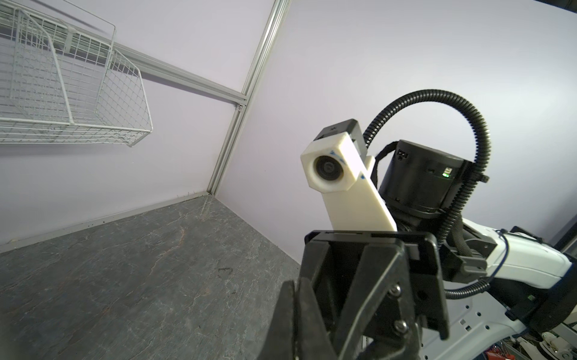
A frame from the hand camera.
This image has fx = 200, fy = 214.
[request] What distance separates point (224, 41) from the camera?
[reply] 594 millimeters
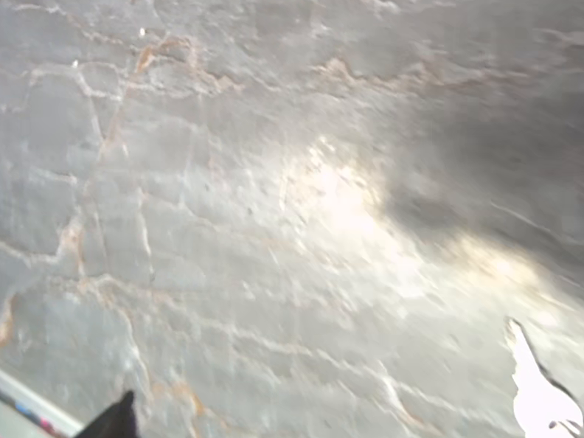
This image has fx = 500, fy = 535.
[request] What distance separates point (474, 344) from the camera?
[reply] 140 millimeters
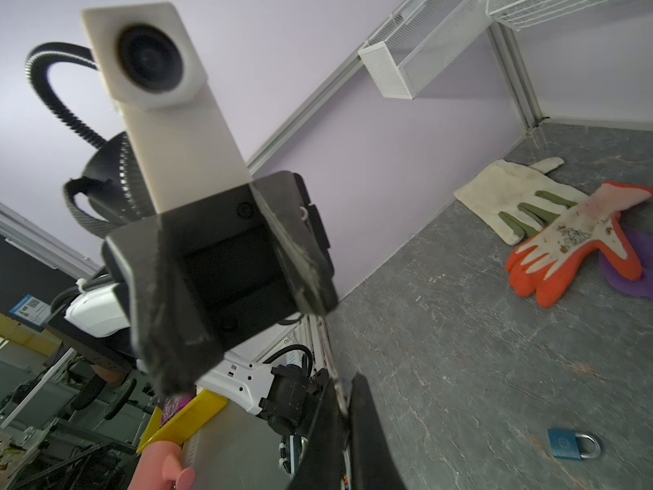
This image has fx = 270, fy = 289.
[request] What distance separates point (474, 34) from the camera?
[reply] 435 millimeters
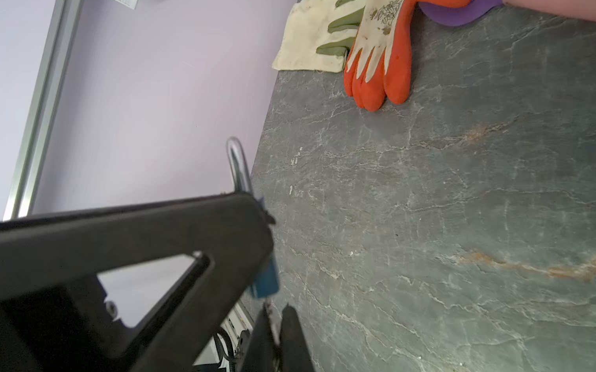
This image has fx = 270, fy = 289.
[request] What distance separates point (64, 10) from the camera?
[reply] 385 millimeters
